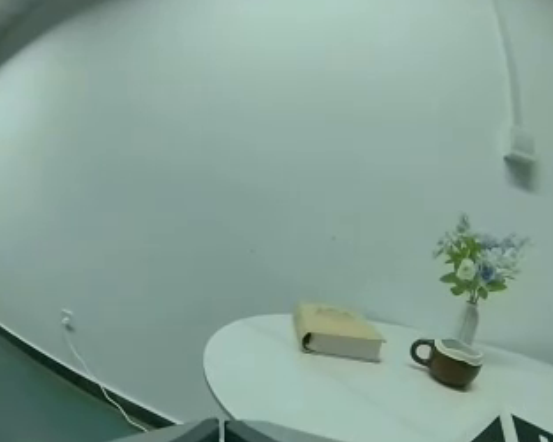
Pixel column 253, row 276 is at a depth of 0.84 m.
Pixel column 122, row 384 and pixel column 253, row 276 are 0.84 m apart.
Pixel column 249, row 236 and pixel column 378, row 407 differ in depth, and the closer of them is pixel column 378, row 407.
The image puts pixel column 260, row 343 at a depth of 0.47 m.
